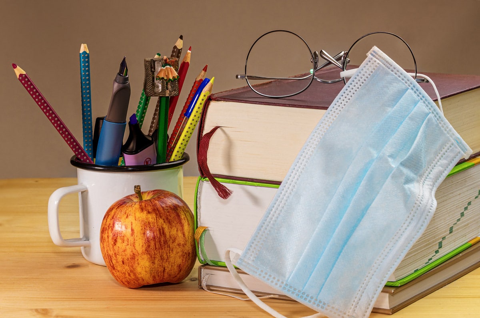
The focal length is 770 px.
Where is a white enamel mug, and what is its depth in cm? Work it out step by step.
Location: (105, 194)
Opposite edges: (50, 231), (185, 153)
Apparent size = sqrt((185 - 50)^2 + (231 - 153)^2) = 156 px
True size: about 12.2 cm
Distance from the camera = focal length * true size / apparent size = 770 * 12.2 / 156 = 60.2 cm
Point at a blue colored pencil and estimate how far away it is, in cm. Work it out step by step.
Location: (86, 100)
Opposite edges: (83, 43), (90, 157)
Apparent size = sqrt((90 - 83)^2 + (157 - 43)^2) = 114 px
True size: about 9.1 cm
Distance from the camera = focal length * true size / apparent size = 770 * 9.1 / 114 = 61.5 cm
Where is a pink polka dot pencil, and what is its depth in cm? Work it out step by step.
Location: (51, 115)
Opposite edges: (12, 64), (89, 163)
Apparent size = sqrt((89 - 12)^2 + (163 - 64)^2) = 125 px
True size: about 9.8 cm
Distance from the camera = focal length * true size / apparent size = 770 * 9.8 / 125 = 60.4 cm
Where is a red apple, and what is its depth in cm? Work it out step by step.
Location: (149, 238)
Opposite edges: (125, 285), (171, 192)
Apparent size = sqrt((171 - 125)^2 + (285 - 192)^2) = 104 px
True size: about 7.4 cm
Distance from the camera = focal length * true size / apparent size = 770 * 7.4 / 104 = 54.8 cm
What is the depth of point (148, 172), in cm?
59.7
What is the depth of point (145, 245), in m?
0.544
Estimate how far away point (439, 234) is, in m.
0.548
